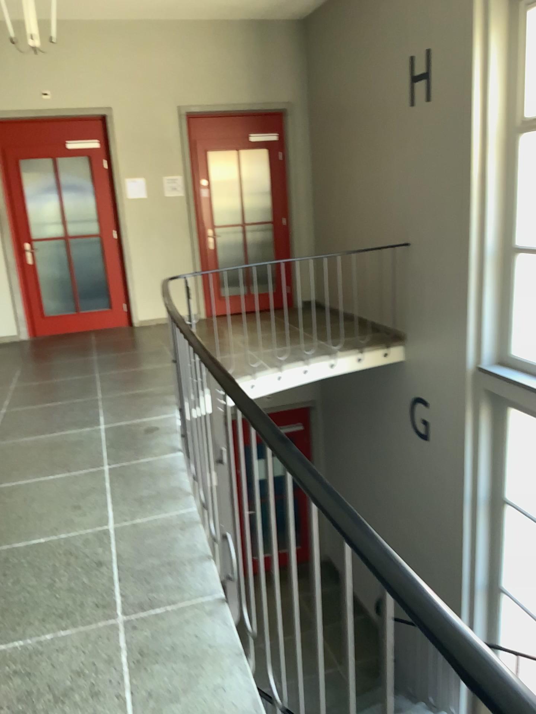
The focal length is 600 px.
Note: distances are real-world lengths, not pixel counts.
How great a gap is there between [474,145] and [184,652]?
3891 millimetres

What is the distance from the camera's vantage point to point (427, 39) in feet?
15.3

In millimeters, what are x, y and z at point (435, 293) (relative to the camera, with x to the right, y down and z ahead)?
(1375, -513, 4953)

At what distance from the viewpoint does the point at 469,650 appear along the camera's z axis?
667 millimetres

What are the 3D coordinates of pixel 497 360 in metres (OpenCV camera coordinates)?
(1.79, 0.04, 4.72)

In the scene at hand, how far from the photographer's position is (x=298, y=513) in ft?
3.99

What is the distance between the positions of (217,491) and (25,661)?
82cm

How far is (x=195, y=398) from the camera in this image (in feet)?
7.32

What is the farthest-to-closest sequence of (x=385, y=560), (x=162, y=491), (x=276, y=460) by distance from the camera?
(x=162, y=491)
(x=276, y=460)
(x=385, y=560)

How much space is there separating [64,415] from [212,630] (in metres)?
2.59

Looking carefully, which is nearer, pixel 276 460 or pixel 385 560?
pixel 385 560

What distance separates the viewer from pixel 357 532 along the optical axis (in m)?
0.92

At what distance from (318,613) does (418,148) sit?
14.9 feet

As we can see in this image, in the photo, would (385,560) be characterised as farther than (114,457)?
No

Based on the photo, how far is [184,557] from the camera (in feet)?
8.09

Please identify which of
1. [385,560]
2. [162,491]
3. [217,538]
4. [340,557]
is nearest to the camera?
[385,560]

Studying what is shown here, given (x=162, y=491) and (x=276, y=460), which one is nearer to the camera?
(x=276, y=460)

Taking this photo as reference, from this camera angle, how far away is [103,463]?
11.3 feet

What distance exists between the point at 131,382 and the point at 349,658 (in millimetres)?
4113

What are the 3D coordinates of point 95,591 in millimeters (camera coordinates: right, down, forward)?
(-664, 903, 2287)

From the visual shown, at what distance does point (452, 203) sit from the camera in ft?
15.2

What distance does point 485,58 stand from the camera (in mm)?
4219

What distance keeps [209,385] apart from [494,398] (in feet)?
10.6
